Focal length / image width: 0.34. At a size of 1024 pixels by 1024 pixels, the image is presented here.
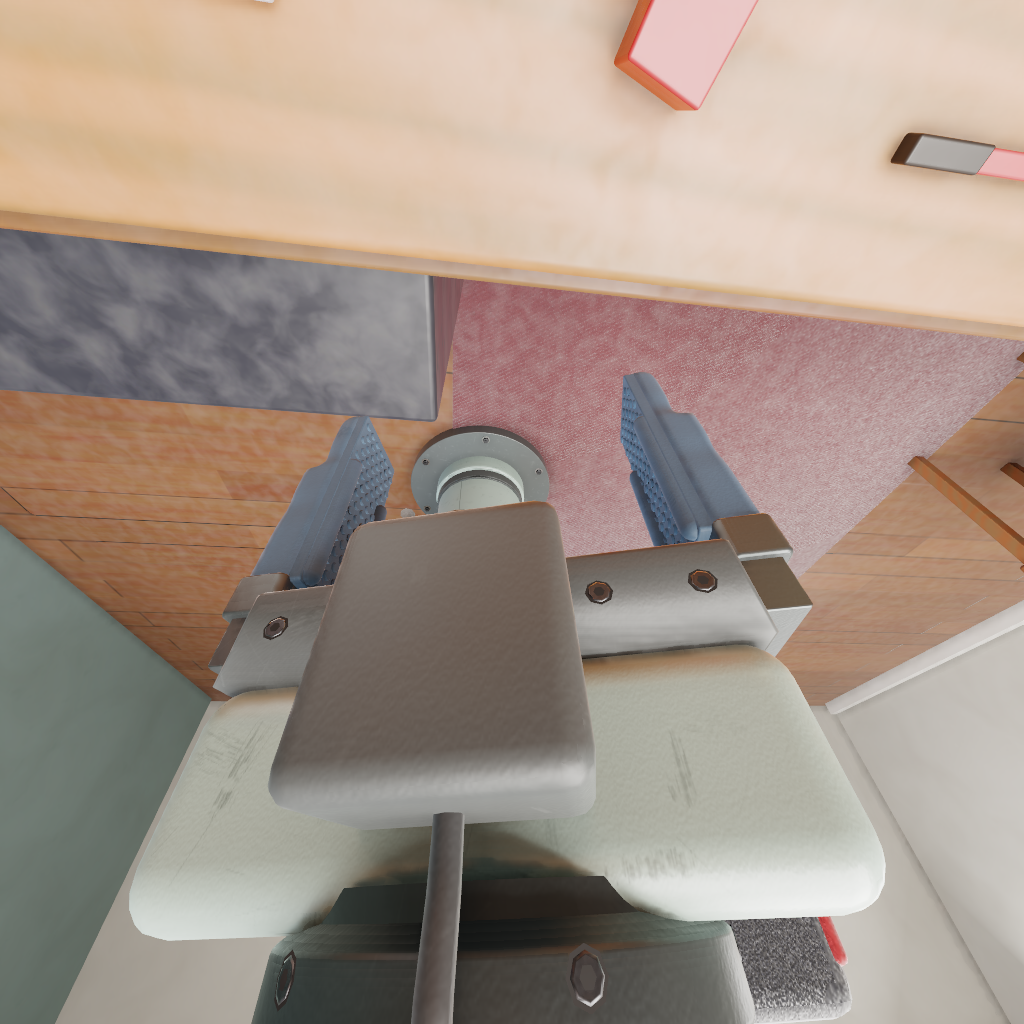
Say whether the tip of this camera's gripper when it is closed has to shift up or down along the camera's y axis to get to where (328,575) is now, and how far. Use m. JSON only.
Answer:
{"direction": "down", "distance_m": 0.051}

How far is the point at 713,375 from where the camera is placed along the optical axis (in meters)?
1.13

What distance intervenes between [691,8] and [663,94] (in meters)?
0.03

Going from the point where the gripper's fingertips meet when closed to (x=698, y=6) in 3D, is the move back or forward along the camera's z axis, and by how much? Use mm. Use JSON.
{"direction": "forward", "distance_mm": 23}

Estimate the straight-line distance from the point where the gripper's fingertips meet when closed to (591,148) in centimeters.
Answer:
20.9

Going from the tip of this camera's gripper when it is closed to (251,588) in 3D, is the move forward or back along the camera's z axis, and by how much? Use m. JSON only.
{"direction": "back", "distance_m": 0.061}

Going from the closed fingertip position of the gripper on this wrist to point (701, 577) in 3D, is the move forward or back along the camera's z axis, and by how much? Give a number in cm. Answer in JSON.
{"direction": "back", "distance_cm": 8.7}

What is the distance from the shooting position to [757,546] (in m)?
0.08

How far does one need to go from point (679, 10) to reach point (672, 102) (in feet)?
0.12

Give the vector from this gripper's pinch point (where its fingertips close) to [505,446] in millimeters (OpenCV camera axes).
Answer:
(-15, -173, 1084)

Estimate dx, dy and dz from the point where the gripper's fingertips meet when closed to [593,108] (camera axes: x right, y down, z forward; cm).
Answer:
(5.2, -19.7, 6.9)

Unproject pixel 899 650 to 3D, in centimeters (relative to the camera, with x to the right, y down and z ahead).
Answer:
(250.2, 89.4, 253.3)

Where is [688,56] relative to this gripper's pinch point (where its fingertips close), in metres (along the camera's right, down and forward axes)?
(0.090, -0.184, 0.033)

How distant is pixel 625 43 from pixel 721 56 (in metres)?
0.05

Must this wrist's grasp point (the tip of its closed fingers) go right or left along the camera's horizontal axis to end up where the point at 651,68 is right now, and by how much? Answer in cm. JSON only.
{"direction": "right", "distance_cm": 7.3}

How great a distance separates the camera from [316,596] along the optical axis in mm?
78

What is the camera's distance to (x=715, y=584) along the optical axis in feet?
0.22

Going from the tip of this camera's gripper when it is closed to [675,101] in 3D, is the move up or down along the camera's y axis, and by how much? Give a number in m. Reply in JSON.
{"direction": "up", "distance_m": 0.184}

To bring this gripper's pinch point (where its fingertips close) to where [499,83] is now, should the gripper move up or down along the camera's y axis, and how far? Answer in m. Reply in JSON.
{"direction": "up", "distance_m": 0.202}

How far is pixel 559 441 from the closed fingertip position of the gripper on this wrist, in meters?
1.15
